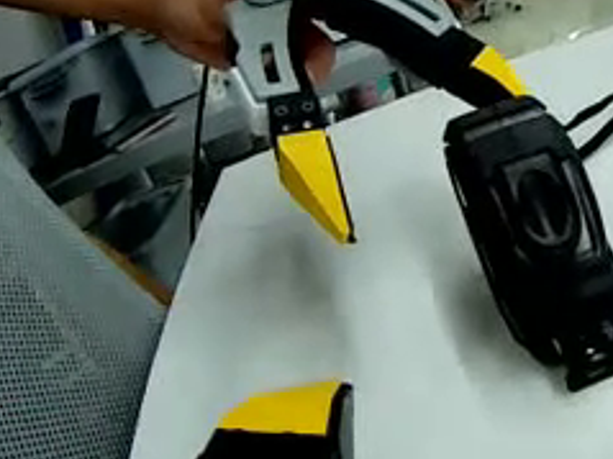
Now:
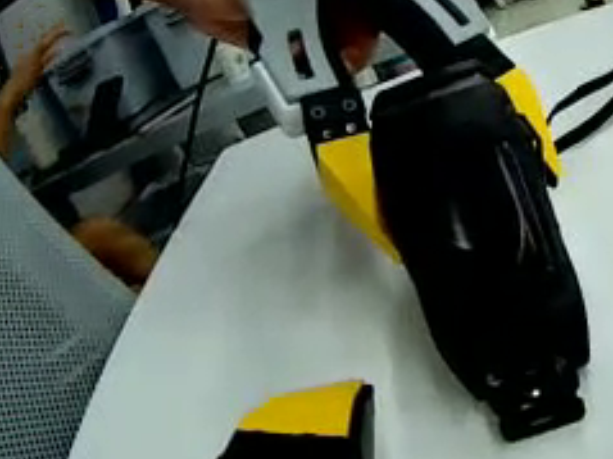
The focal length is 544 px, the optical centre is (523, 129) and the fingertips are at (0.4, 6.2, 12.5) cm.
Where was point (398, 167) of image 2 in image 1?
[473, 179]
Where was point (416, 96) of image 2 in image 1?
[486, 124]
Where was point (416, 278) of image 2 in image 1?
[488, 268]
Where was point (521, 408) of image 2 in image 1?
[584, 363]
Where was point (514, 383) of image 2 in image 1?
[573, 347]
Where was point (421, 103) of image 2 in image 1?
[495, 131]
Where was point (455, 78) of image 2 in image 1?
[518, 110]
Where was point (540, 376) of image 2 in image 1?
[590, 339]
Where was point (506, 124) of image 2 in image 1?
[561, 146]
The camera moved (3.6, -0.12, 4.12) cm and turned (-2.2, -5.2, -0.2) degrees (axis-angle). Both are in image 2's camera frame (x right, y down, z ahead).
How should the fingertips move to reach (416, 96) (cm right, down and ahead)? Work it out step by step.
Match in image 1: (486, 124)
Lens distortion: small
With the camera's turn undone = (486, 124) rotated by (2.2, 5.2, 0.2) degrees = (535, 103)
Parallax in x = 535 - 416 = 119 px
Pixels from centre = 535 - 523 = 12 px
Depth = (focal length · move right - pixels from centre · move ahead) / parallax = (544 · 3.6 - 12 · 4.12) / 119 = (1958.4 - 49.44) / 119 = 1908.96 / 119 = 16.0 cm
Right of the camera = (x - centre x) · depth / focal length = (416 - 523) · 16.0 / 544 = -3.1 cm
Down from the camera = (y - centre y) · depth / focal length = (96 - 129) · 16.0 / 544 = -1.0 cm
From the fingertips = (right, down, depth) - fingertips = (-3.1, -1.0, 16.0) - (0.4, 6.2, 12.5) = (-3.5, -7.2, 3.5) cm
If I closed now, would that point be between the fingertips? no
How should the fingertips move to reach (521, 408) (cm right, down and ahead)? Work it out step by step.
Match in image 1: (584, 363)
Lens distortion: noticeable, but triangulation still works here
With the camera's turn undone = (584, 363) rotated by (2.2, 5.2, 0.2) degrees = (632, 342)
Parallax in x = 632 - 521 = 111 px
Pixels from centre = 632 - 523 = 109 px
Depth = (focal length · move right - pixels from centre · move ahead) / parallax = (544 · 3.6 - 109 · 4.12) / 111 = (1958.4 - 449.08) / 111 = 1509.32 / 111 = 13.6 cm
Right of the camera ≈ -0.1 cm
Down from the camera ≈ 7.7 cm
From the fingertips = (right, down, depth) - fingertips = (-0.1, 7.7, 13.6) - (0.4, 6.2, 12.5) = (-0.5, 1.5, 1.1) cm
If I closed now, would that point be between the fingertips? maybe
